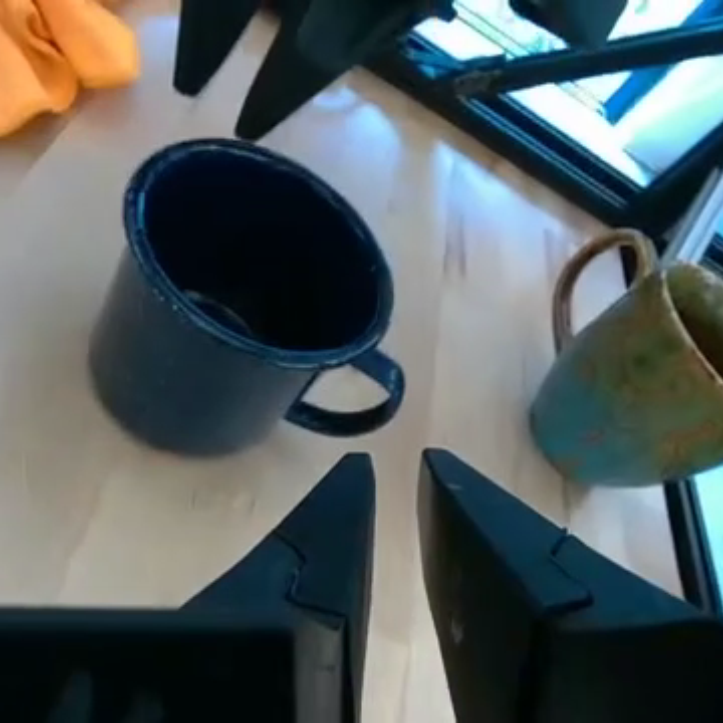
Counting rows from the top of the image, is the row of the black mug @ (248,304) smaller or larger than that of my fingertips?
smaller
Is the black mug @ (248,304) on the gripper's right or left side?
left
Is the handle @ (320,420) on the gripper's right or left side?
left
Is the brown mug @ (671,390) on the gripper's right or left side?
right
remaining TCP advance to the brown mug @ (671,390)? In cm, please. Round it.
18 centimetres
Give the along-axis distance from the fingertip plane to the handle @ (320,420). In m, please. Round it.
0.16 metres
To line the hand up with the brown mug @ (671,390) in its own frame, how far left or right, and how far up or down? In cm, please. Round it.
right by 15 centimetres, down by 6 centimetres
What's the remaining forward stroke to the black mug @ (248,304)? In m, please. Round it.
0.19 metres
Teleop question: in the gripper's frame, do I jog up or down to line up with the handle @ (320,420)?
down
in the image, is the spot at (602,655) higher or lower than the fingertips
lower
